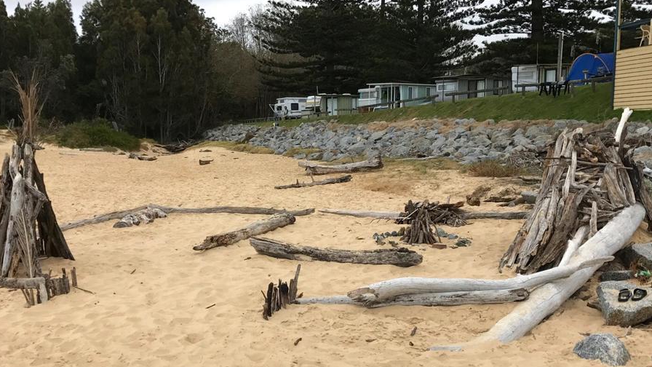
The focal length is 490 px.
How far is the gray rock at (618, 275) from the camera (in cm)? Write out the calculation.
Opposite edges: (599, 276), (633, 275)
Actual size ≈ 33.0 cm
Size in the image = √((633 - 599)² + (276 - 275)²) = 34 px
Depth = focal length × actual size / size in the image = 490 × 33.0 / 34 = 475.6 cm
